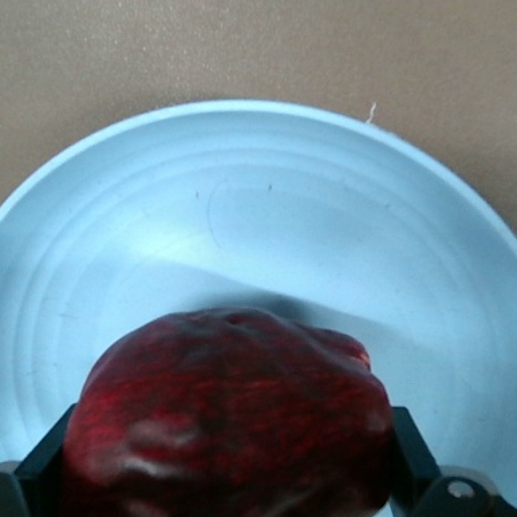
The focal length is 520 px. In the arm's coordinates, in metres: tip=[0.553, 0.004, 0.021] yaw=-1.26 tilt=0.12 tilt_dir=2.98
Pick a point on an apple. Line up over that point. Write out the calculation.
Apple: pixel (228, 445)
Spot straight below the gripper: (248, 395)
Error right in the picture ≈ 0.004 m
Error up in the picture ≈ 0.030 m, after correcting for the viewing angle (in raw pixels, the point is below the landing spot)
Picture right, in the arm's axes = (cos(yaw), sin(yaw)) = (cos(-1.26), sin(-1.26)) = (0.306, -0.952)
Picture up, in the arm's axes = (-sin(yaw), cos(yaw)) = (0.952, 0.306)
Move = error right × picture right + error up × picture up = 0.004 × (0.306, -0.952) + 0.030 × (0.952, 0.306) = (0.030, 0.005) m
Target = tip + move = (0.553, 0.004) + (0.030, 0.005) = (0.583, 0.009) m
Length of the move = √(0.030² + 0.005²) = 0.030 m
Lined up to begin with (within 0.02 m)? 0.030 ≥ 0.02, so no
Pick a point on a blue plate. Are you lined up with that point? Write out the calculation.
Blue plate: pixel (241, 224)
Spot straight below the gripper: (248, 395)
Error right in the picture ≈ 0.000 m
Error up in the picture ≈ 0.066 m
Picture right, in the arm's axes = (cos(yaw), sin(yaw)) = (cos(-1.26), sin(-1.26)) = (0.306, -0.952)
Picture up, in the arm's axes = (-sin(yaw), cos(yaw)) = (0.952, 0.306)
Move = error right × picture right + error up × picture up = 0.000 × (0.306, -0.952) + 0.066 × (0.952, 0.306) = (0.063, 0.020) m
Target = tip + move = (0.553, 0.004) + (0.063, 0.020) = (0.616, 0.024) m
Length of the move = √(0.063² + 0.020²) = 0.066 m
Lined up (within 0.02 m)? 0.066 ≥ 0.02, so no
